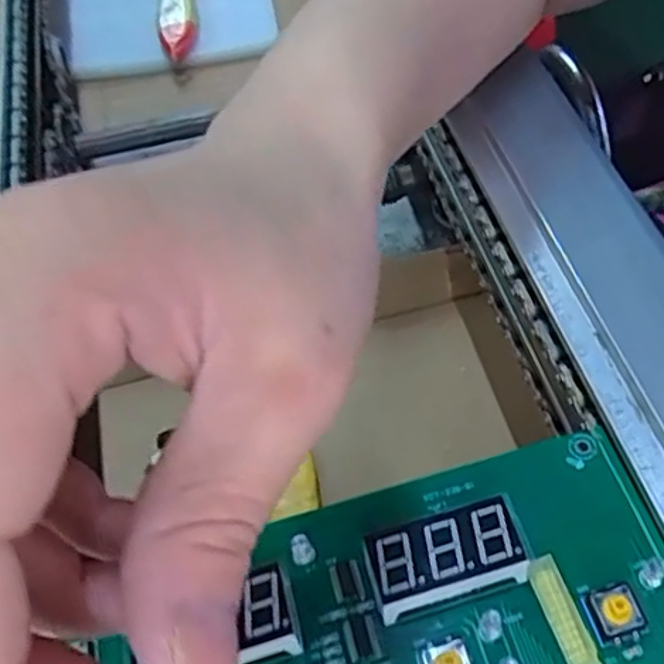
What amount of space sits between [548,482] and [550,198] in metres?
0.12

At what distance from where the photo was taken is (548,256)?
0.26 meters

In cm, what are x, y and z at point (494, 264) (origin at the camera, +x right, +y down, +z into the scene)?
(5.8, -2.4, 28.2)

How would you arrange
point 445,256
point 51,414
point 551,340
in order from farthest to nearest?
point 445,256 > point 551,340 > point 51,414

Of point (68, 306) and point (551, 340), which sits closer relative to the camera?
point (68, 306)

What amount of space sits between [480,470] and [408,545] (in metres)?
0.04

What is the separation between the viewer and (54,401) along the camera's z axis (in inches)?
4.46

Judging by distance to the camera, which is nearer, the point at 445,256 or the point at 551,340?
the point at 551,340

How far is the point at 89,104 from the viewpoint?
547 millimetres

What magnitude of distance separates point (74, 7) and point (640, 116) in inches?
36.73

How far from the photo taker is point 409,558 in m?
0.20

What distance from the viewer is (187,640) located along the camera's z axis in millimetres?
120

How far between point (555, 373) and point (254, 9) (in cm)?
46.0

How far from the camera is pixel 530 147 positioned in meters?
0.30

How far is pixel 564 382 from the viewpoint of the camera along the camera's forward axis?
0.803 feet

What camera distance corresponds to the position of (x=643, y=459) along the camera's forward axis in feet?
0.70

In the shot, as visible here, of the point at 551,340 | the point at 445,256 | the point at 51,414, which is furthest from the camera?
the point at 445,256

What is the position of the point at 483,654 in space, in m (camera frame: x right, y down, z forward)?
(0.037, 0.079, 0.193)

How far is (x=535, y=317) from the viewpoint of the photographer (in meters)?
0.26

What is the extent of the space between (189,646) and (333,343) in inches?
2.01

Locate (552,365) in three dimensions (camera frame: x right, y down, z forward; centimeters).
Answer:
(7.0, 1.1, 25.0)
